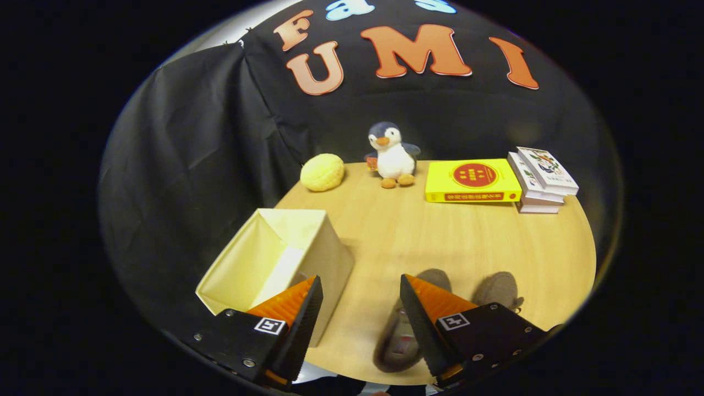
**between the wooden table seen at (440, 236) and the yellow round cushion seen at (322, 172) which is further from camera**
yellow round cushion

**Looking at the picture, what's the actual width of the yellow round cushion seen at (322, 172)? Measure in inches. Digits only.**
6.3

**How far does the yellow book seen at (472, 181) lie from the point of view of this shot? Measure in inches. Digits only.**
15.8

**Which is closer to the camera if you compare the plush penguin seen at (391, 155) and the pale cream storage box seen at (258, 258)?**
pale cream storage box

